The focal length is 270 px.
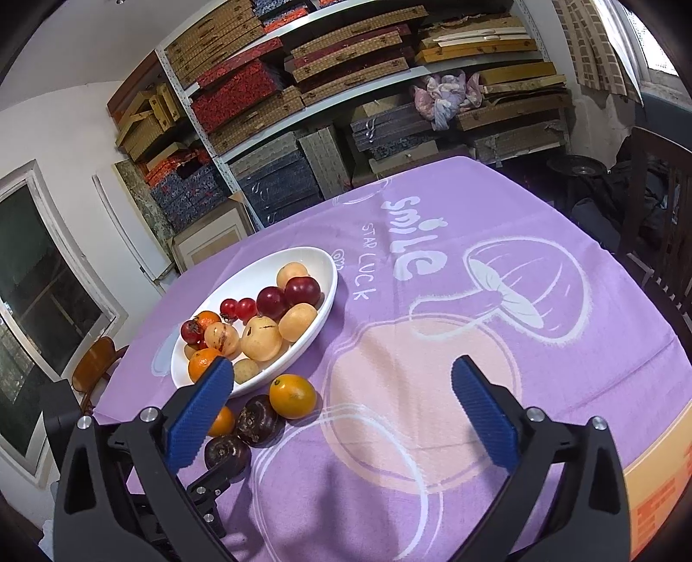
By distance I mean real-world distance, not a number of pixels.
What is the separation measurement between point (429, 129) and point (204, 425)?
1.35 metres

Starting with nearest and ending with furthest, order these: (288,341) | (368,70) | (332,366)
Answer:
(332,366), (288,341), (368,70)

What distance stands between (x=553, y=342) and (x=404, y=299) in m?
0.15

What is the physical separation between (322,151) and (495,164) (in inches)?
33.94

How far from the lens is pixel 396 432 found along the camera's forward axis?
0.536ft

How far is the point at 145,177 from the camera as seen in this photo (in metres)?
1.33

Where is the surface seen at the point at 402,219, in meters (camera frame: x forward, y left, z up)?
(0.407, -0.096, 0.103)

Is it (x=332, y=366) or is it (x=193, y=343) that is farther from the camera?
(x=193, y=343)

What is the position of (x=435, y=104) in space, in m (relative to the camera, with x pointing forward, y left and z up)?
(0.913, -0.413, 0.789)

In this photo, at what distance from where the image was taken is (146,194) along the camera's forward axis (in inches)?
53.22

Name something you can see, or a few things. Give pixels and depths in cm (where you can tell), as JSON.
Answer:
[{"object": "fruits", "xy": [293, 396], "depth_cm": 19.3}, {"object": "chair", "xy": [658, 208]}, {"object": "white oval plate", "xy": [182, 372], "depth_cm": 28.6}]

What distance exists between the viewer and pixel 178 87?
937 mm

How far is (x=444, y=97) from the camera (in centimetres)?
89.5

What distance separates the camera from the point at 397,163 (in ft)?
3.86

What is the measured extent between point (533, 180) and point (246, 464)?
1542mm

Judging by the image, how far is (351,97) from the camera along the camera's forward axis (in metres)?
1.01

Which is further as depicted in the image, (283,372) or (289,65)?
(289,65)

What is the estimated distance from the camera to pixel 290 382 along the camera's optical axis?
0.652 ft
